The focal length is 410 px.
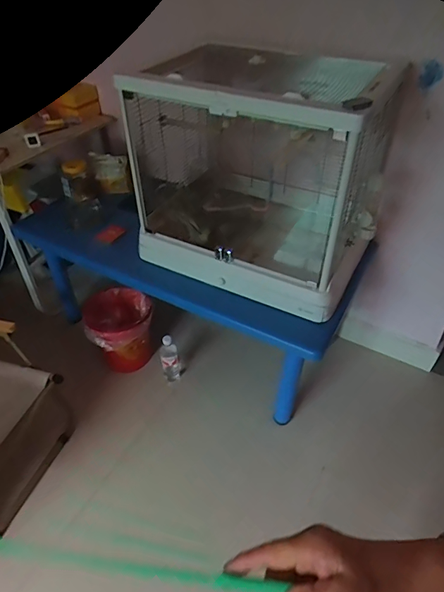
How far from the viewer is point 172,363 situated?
1533 mm

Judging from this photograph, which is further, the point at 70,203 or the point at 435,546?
the point at 70,203

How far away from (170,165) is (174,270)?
0.314 metres

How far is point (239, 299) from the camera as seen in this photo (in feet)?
4.070

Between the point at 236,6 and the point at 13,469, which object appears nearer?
the point at 236,6

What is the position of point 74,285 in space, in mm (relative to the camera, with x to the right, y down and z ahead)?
(-593, -41, 1660)

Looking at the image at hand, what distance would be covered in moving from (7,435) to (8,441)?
0.067ft

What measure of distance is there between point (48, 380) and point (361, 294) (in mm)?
1148

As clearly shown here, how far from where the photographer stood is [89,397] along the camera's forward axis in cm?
170.2

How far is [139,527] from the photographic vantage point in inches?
65.80

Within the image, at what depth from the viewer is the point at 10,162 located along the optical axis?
51.66 inches

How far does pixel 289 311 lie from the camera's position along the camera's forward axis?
1.170m

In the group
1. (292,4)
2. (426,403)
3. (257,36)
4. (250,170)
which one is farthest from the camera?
(426,403)

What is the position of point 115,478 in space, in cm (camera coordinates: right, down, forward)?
(-44.1, 75.3, 170.9)

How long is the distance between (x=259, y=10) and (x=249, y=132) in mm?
376

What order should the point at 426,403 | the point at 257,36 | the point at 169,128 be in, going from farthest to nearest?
the point at 426,403, the point at 169,128, the point at 257,36

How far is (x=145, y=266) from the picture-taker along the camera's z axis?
4.461 ft

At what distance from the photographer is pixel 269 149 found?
1.298 meters

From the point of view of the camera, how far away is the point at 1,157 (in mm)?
1283

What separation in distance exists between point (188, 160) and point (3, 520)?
119.9cm

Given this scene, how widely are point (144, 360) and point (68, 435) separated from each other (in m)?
0.392

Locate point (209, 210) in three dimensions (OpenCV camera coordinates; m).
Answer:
(-0.038, -0.262, 1.267)

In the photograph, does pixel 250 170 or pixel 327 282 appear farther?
pixel 250 170
